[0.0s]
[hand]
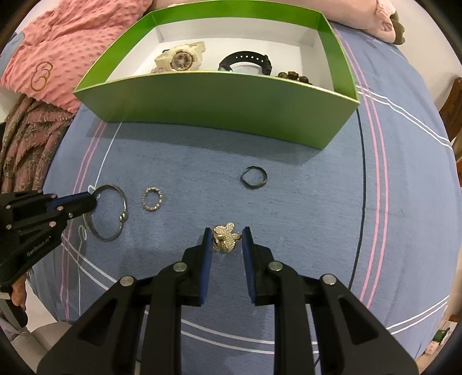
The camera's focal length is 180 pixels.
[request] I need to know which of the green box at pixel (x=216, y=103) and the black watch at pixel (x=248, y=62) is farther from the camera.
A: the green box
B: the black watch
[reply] B
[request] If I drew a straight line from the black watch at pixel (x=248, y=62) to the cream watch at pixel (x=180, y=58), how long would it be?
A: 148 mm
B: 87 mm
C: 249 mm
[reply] B
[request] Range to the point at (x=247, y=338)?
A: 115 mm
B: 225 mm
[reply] A
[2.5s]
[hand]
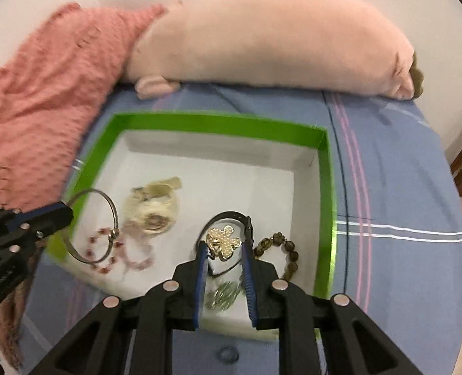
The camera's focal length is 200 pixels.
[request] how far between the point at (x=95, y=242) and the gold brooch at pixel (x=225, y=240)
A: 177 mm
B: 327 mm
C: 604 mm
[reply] A
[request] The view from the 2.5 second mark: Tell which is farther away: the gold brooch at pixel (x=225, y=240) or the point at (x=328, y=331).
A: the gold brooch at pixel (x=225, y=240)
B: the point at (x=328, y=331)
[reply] A
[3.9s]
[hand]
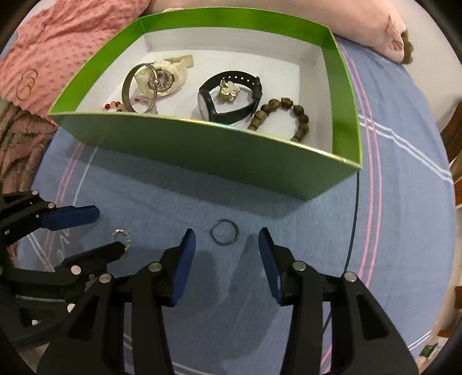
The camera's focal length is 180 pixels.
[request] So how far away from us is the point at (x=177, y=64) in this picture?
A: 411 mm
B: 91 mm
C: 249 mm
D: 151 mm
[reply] D
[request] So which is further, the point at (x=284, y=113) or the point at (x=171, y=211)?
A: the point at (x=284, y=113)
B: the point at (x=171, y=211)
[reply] A
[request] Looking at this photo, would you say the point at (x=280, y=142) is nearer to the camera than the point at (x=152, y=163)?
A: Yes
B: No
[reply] A
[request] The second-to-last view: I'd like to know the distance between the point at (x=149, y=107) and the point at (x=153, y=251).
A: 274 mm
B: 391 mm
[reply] A
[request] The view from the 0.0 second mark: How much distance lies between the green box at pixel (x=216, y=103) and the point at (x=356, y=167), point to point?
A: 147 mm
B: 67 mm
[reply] A
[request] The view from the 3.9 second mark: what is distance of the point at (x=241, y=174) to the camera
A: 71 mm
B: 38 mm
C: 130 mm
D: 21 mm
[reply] C
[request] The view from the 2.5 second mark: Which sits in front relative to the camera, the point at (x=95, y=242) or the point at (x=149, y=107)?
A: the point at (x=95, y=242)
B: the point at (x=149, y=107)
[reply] A
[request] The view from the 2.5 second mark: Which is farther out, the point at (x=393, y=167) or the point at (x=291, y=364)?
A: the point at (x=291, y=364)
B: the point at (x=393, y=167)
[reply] B
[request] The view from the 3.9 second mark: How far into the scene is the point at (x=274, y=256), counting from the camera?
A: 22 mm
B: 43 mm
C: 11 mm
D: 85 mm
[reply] D
